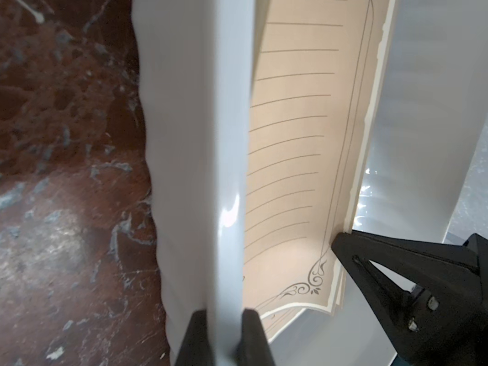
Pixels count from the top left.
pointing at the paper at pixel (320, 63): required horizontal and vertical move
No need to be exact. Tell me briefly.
Approximately 5 centimeters right and 5 centimeters up.
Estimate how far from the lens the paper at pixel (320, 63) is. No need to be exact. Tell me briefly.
Estimated at 17 centimeters.
